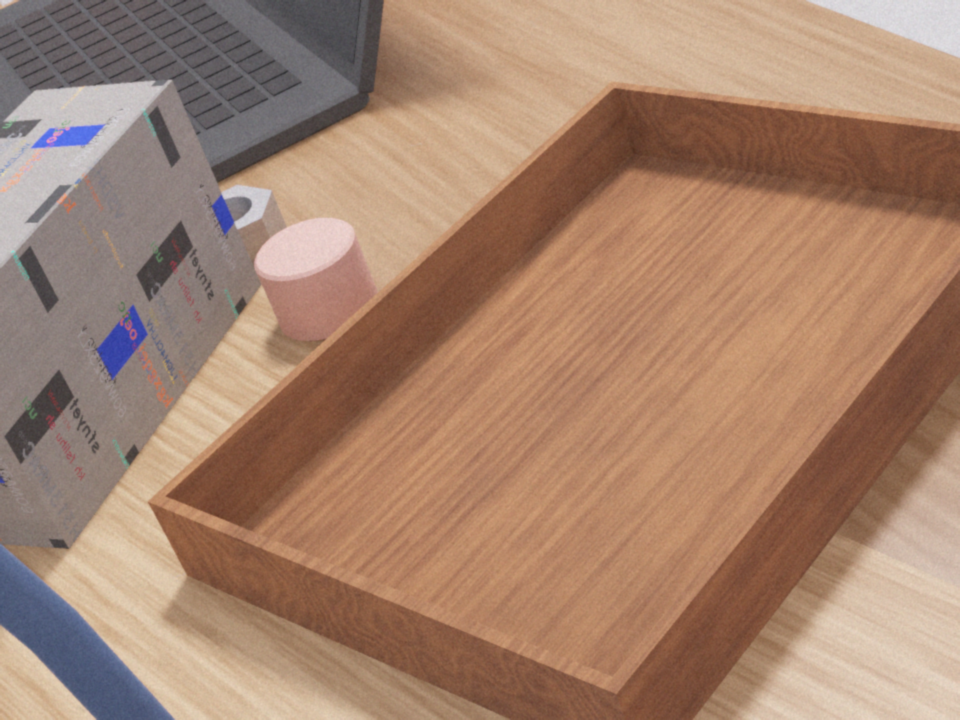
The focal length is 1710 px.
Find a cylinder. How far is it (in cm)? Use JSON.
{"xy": [314, 277], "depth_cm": 66.7}
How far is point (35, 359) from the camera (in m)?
0.605
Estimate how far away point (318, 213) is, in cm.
77.0
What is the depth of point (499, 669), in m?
0.480
